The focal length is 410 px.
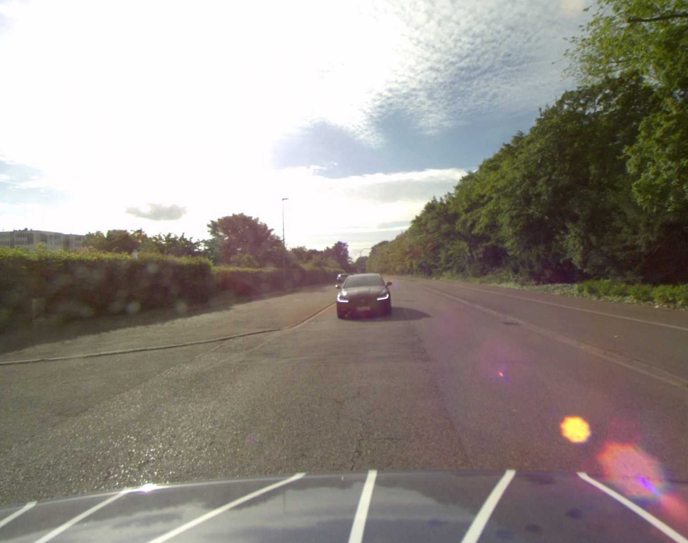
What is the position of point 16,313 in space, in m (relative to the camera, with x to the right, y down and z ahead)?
(-8.70, 1.11, 11.65)

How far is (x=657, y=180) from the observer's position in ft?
33.4

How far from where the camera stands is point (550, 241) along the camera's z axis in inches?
935

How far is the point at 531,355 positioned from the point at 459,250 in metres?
43.6

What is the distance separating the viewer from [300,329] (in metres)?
13.2

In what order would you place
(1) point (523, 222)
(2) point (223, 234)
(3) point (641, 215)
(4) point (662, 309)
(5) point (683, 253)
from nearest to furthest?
(4) point (662, 309) → (3) point (641, 215) → (5) point (683, 253) → (1) point (523, 222) → (2) point (223, 234)

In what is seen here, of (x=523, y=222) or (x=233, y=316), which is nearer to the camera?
(x=233, y=316)

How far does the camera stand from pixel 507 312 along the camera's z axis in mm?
15894

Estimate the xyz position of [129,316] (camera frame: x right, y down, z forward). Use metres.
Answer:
(-7.98, 1.67, 16.06)

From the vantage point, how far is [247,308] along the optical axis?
67.4 ft

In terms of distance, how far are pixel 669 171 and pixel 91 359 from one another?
13.8 m

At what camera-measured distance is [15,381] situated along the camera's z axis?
7172mm

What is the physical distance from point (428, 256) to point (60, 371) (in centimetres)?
6692

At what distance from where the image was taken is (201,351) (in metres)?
9.29

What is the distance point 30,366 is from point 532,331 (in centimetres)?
1152

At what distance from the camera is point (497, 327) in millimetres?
12961

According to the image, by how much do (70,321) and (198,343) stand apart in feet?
19.9

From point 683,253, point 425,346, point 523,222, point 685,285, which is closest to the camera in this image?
point 425,346

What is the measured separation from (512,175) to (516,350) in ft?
63.8

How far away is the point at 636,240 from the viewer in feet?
49.5

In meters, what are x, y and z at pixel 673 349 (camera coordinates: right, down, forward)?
(6.53, 1.54, 7.60)

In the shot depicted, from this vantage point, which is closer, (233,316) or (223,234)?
(233,316)

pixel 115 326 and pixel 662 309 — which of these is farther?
pixel 115 326
